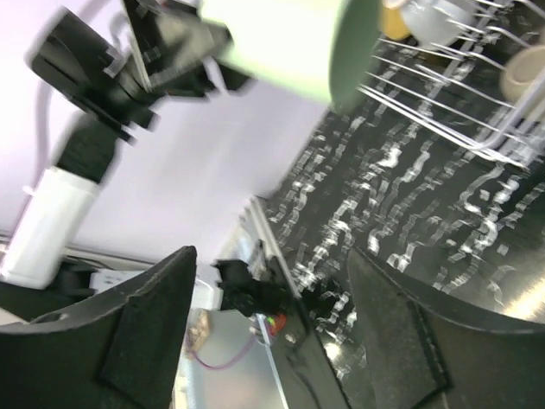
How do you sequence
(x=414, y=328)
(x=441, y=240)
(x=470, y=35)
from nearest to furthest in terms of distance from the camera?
1. (x=414, y=328)
2. (x=441, y=240)
3. (x=470, y=35)

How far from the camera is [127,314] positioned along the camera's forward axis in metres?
0.078

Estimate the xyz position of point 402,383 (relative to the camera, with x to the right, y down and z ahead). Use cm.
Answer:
(3.3, 4.5, 8.4)

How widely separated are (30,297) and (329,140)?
1.811ft

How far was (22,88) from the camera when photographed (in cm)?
60.4

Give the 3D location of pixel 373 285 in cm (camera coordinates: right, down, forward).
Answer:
(3.2, 2.6, 10.7)

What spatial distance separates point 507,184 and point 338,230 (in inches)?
10.62

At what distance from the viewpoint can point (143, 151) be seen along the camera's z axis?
0.739 meters

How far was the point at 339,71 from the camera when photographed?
24.0cm

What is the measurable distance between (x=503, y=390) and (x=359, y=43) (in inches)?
9.74

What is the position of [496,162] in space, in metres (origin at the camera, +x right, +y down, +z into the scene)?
(0.266, -0.050, 0.396)

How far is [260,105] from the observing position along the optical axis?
2.467 feet

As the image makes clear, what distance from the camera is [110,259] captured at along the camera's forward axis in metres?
0.851

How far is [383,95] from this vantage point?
1.911 ft

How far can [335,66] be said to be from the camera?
0.766 ft

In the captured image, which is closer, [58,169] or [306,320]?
[58,169]

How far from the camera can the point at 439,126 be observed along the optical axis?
475 millimetres

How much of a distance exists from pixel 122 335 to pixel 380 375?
75 mm

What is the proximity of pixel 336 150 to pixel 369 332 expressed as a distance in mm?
572

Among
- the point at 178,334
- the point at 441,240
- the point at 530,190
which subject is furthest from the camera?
the point at 441,240

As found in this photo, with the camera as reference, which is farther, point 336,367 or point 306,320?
point 306,320

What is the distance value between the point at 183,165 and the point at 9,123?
12.99 inches

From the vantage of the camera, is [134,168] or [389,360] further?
[134,168]
